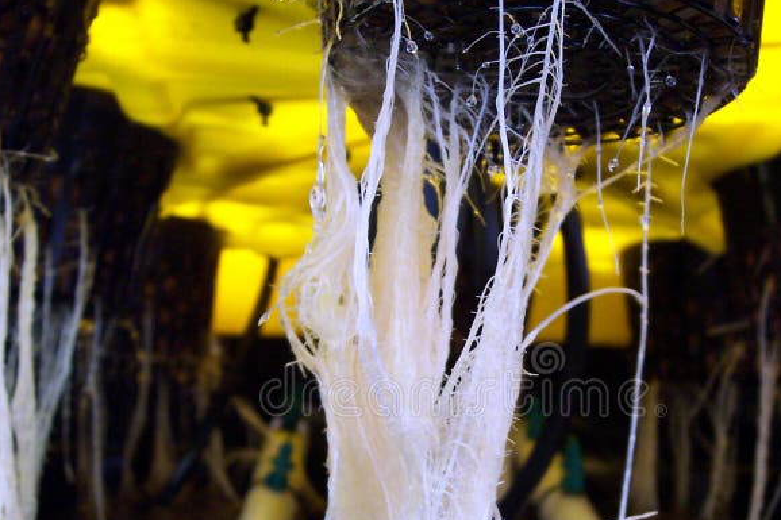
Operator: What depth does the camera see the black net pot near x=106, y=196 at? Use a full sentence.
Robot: The image puts the black net pot near x=106, y=196 at a depth of 0.423 metres.
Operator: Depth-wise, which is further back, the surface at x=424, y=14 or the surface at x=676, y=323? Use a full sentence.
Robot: As for the surface at x=424, y=14 and the surface at x=676, y=323, the farther away is the surface at x=676, y=323.
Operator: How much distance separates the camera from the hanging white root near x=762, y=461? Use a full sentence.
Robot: The image puts the hanging white root near x=762, y=461 at a depth of 0.475 metres.
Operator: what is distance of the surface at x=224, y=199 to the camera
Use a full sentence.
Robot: From the viewpoint of this photo, the surface at x=224, y=199 is 0.461 metres away.
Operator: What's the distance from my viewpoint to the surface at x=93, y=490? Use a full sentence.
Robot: The camera depth at the surface at x=93, y=490 is 0.526 metres.
